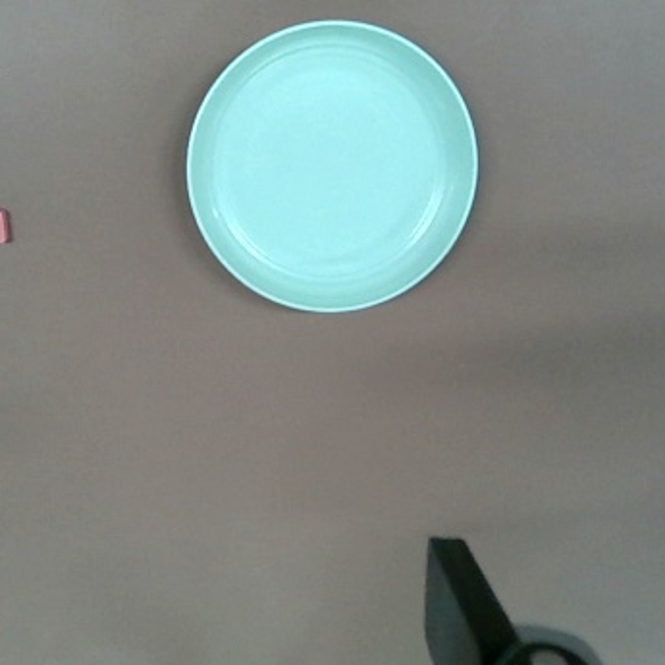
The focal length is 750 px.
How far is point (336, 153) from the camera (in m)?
0.529
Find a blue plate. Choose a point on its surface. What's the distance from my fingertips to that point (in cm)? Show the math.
Where the fingertips would meet: at (214, 554), depth ≈ 16.4 cm
Blue plate: at (332, 143), depth ≈ 52.7 cm
Forward = object depth - fingertip depth = 52.7 - 16.4 = 36.3 cm
Right of the fingertips ≈ 6.0 cm
Down from the fingertips ≈ -15.8 cm
Straight-line distance = sqrt(forward^2 + right^2 + down^2) = sqrt(36.3^2 + 6.0^2 + (-15.8)^2) = 40.0 cm
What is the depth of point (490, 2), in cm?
50.7
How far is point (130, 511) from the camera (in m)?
0.606
